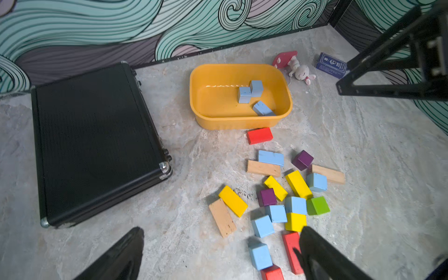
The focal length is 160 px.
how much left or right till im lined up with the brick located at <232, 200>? Right 2.3 centimeters.
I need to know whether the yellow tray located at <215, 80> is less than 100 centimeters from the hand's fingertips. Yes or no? Yes.
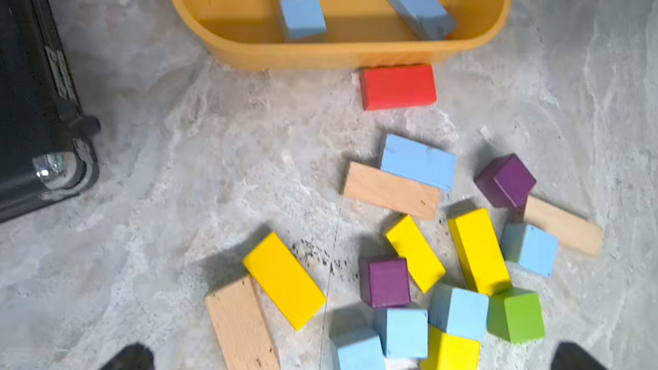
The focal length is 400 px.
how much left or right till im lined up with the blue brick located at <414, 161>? Right 5.1 centimeters.
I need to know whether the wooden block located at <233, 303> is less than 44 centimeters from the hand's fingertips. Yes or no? Yes.
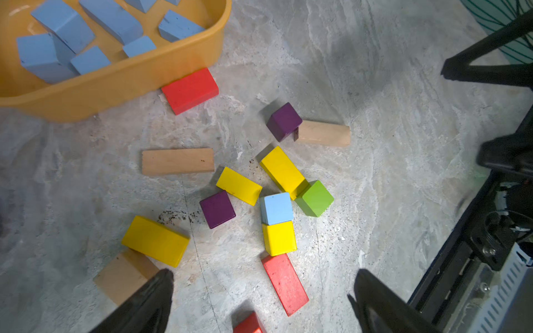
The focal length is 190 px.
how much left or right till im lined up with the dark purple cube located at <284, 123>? Right 2.5 centimeters.
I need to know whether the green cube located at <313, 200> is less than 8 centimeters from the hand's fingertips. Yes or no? No.
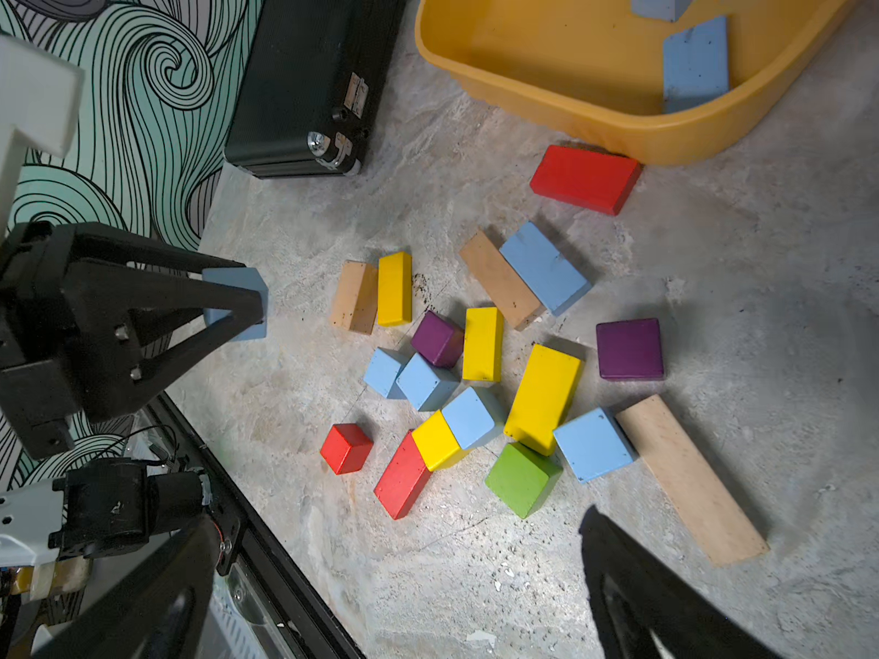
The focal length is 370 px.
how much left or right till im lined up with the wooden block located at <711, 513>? Right 15.6 centimeters.
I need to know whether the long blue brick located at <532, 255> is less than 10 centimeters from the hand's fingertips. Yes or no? No.
